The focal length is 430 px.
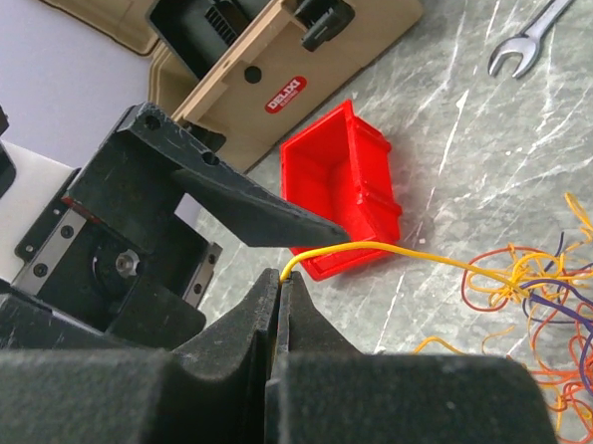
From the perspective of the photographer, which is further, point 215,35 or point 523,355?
point 215,35

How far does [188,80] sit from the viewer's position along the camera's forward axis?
798 mm

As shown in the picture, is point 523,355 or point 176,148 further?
point 523,355

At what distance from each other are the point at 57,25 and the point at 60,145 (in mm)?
195

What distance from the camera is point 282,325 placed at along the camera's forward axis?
91mm

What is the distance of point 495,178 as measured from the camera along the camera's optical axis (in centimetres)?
42.2

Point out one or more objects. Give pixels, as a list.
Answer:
- yellow cable (397,250)

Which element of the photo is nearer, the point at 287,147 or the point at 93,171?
the point at 93,171

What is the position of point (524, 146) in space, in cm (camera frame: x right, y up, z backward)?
(21.8, 7.2, -41.0)

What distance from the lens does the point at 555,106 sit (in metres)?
0.400

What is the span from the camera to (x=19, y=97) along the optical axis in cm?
68.5

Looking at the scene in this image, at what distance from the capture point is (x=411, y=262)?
46.4 cm

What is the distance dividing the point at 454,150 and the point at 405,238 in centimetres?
10.9

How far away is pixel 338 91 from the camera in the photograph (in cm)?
64.6

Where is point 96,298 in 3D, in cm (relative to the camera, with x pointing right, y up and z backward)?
(-9.3, -3.5, -20.0)

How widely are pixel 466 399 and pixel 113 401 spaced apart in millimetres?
25

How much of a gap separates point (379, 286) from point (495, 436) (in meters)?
0.468

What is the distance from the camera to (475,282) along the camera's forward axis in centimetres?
40.6
